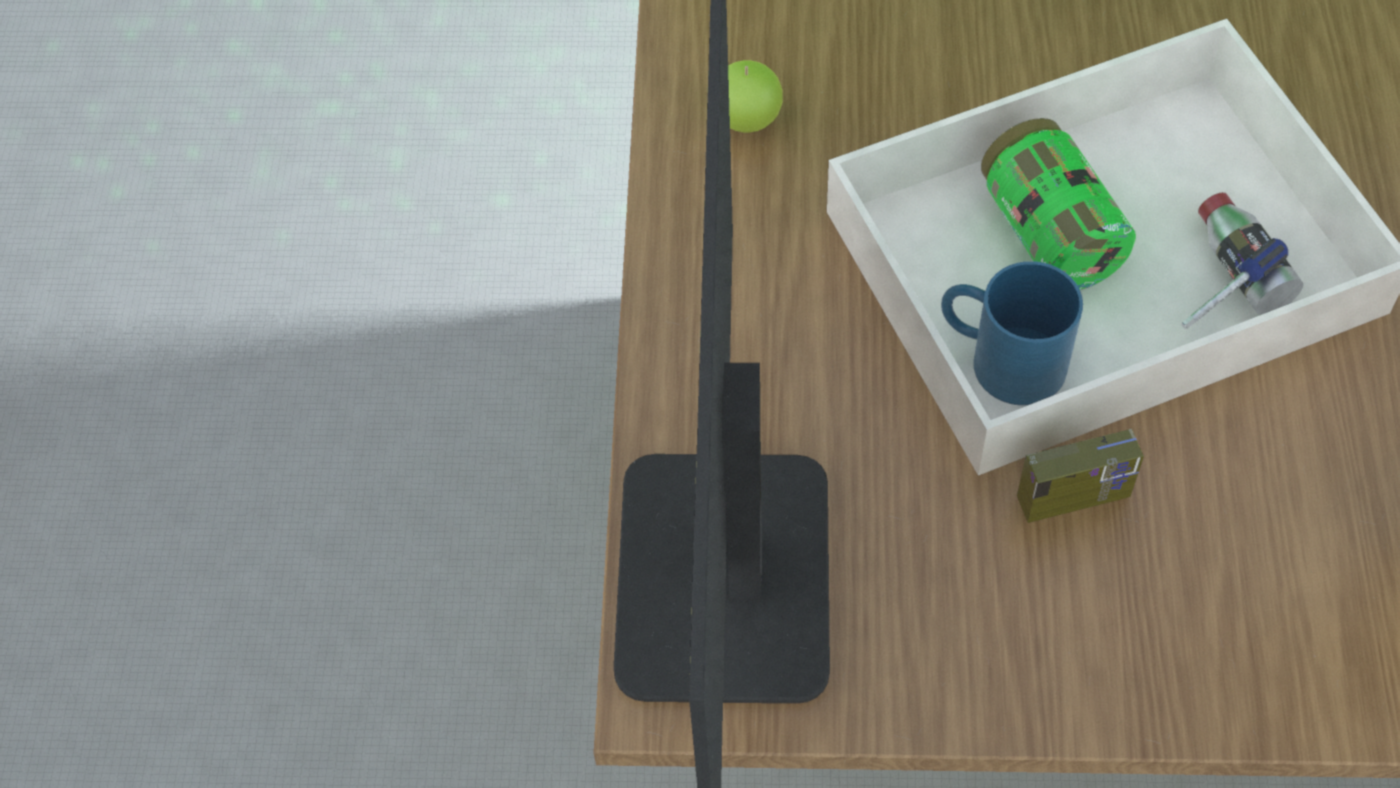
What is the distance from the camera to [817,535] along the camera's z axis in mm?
1556

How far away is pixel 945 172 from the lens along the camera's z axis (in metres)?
1.75

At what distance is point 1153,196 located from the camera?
5.690 ft

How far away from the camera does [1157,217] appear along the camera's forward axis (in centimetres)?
172.2

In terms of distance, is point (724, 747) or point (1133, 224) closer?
point (724, 747)

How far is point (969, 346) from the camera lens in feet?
5.43

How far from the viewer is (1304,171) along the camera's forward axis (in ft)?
5.58

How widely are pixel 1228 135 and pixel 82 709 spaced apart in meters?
1.47

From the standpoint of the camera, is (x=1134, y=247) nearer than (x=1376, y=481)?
No

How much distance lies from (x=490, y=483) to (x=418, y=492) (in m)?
0.09

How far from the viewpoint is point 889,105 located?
1.80 metres

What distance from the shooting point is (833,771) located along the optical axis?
7.266 ft

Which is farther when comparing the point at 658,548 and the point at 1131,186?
the point at 1131,186

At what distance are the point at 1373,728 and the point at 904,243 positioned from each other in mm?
571

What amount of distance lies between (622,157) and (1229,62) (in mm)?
1115

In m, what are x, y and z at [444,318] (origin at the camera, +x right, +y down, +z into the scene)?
(-0.343, -0.101, 2.565)

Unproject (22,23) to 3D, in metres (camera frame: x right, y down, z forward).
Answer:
(-1.017, -0.556, 2.870)
